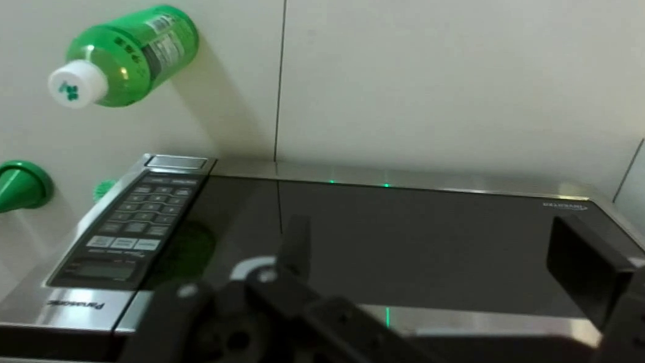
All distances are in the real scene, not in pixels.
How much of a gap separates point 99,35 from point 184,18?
0.14 m

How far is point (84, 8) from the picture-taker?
19.63 inches

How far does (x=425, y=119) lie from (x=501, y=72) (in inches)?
4.00

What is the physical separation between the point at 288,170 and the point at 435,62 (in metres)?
0.21

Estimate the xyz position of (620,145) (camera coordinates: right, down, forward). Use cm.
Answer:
(37.2, -4.6, 54.1)

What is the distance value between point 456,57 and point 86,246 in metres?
0.42

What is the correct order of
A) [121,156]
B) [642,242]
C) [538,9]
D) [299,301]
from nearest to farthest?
[299,301], [642,242], [538,9], [121,156]

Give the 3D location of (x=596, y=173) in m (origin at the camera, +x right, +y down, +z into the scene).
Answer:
(0.353, -0.011, 0.561)

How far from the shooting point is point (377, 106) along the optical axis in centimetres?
53.5

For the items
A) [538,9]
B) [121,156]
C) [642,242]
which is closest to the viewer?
[642,242]

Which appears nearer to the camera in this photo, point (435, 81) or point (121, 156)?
point (435, 81)

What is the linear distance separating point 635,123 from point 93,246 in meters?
0.60

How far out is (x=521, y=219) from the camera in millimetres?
466

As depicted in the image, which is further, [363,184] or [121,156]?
[121,156]

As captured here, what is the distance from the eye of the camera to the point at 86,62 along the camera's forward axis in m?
0.33

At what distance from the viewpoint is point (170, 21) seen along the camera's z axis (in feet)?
1.47

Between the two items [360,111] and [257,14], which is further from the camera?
[360,111]

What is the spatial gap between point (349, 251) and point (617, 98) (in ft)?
1.25

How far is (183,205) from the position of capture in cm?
45.3

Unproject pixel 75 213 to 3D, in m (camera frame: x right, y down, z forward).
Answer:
(-0.332, 0.044, 0.628)

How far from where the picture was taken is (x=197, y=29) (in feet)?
1.65

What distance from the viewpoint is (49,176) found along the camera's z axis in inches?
23.62

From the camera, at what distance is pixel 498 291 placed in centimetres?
36.3
